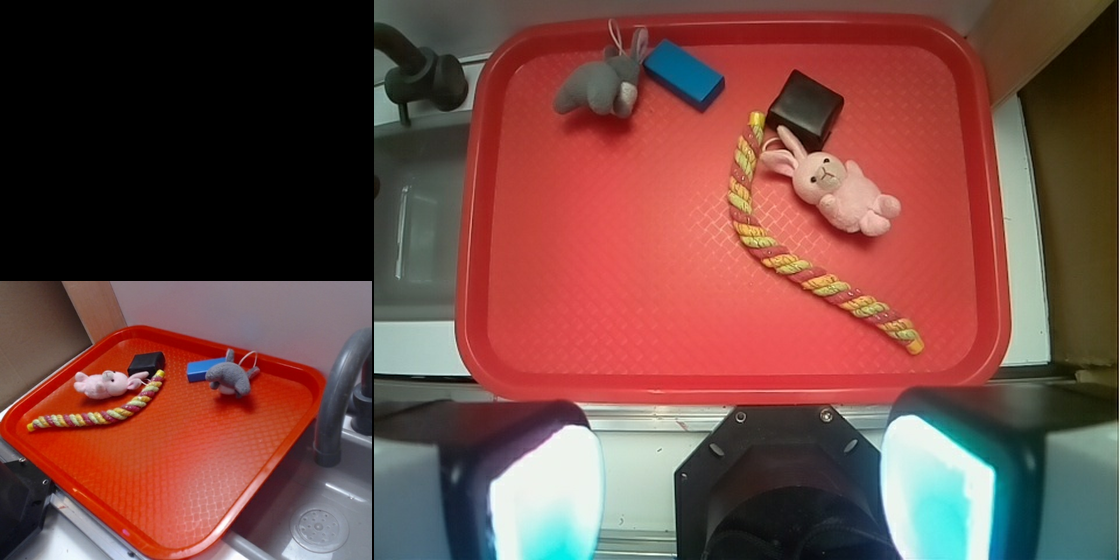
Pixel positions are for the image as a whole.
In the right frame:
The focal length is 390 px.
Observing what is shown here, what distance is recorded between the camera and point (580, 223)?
0.985ft

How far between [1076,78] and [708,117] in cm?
27.3

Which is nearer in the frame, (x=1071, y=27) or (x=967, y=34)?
(x=1071, y=27)

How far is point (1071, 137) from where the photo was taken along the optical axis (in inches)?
10.08

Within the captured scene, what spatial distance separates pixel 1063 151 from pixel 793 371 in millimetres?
263

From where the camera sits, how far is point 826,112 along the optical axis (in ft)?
0.915

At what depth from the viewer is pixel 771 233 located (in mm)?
293

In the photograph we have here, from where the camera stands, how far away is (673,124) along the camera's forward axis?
0.305 meters

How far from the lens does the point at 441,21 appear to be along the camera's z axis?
0.292m

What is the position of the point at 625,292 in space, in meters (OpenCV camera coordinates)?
(-0.079, 0.005, 0.294)

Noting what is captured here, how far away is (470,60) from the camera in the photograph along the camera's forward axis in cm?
32.4

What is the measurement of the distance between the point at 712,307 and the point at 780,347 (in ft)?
0.191

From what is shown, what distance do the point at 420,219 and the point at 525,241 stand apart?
0.104 m

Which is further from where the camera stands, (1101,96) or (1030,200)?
(1030,200)

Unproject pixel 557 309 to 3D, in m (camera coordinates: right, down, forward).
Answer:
(-0.132, 0.019, 0.294)

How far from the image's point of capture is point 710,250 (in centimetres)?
29.4

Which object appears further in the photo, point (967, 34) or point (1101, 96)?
point (967, 34)
